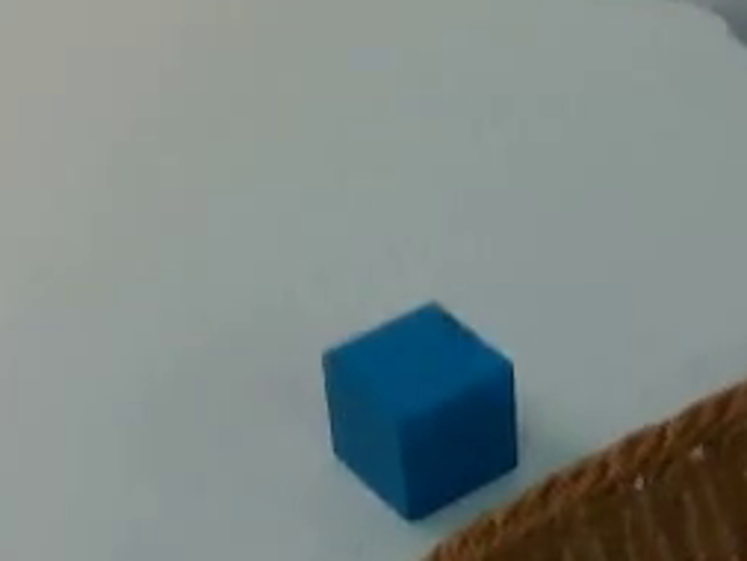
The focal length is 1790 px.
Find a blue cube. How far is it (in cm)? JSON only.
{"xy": [420, 397], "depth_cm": 61.0}
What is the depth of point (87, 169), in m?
0.821
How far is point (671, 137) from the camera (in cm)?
82.1
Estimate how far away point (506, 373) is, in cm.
62.2
